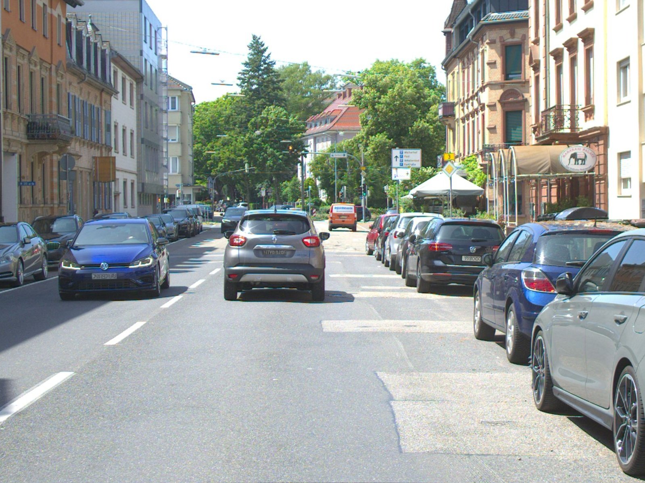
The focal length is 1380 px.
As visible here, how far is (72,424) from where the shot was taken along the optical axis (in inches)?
393

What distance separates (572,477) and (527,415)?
2502mm

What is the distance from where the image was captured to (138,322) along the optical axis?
1929 centimetres

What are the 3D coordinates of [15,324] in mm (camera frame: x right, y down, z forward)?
(-4345, 1163, 19597)

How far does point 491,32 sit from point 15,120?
3303 cm

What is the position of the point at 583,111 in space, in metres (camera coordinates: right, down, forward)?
(9.11, -4.52, 48.36)

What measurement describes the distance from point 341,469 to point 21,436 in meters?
2.30

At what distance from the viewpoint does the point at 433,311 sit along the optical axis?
2225 centimetres

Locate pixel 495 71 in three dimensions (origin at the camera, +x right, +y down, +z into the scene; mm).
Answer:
(9259, -9024, 73785)

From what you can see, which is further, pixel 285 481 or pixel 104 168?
pixel 104 168

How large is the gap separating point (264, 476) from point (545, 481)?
64.7 inches

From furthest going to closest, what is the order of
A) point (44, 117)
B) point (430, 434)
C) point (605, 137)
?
point (44, 117), point (605, 137), point (430, 434)

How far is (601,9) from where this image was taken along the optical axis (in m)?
44.8

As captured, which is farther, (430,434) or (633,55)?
(633,55)

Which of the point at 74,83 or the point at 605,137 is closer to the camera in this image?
the point at 605,137

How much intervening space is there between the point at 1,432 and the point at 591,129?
3925cm

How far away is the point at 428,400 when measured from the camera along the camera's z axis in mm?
11601

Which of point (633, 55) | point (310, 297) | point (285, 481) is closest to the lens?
point (285, 481)

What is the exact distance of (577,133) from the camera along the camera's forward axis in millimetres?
46118

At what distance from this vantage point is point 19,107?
47.8 m

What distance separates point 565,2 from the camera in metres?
51.5

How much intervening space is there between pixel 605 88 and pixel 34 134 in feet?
69.1

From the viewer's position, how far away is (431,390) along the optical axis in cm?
1234
